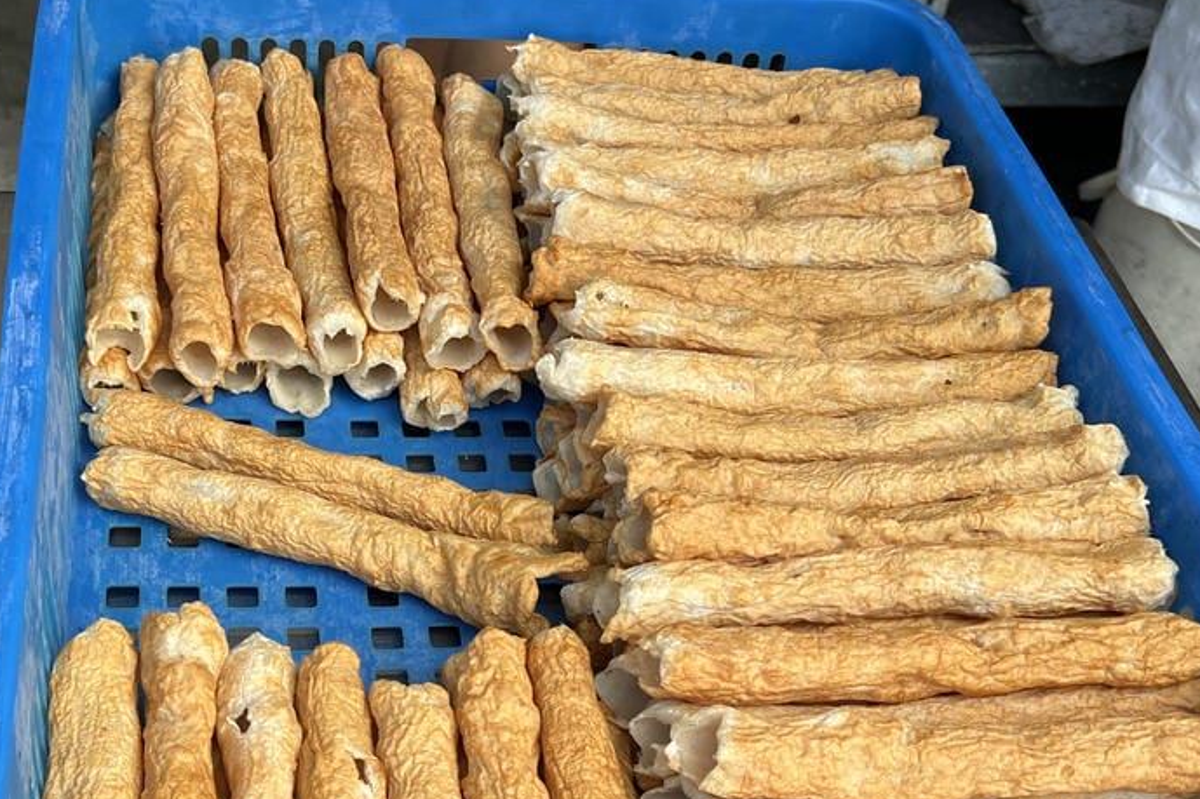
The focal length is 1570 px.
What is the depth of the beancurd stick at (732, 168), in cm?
75.5
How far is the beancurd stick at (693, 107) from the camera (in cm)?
76.2
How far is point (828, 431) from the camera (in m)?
0.625
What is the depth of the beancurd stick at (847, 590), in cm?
57.3
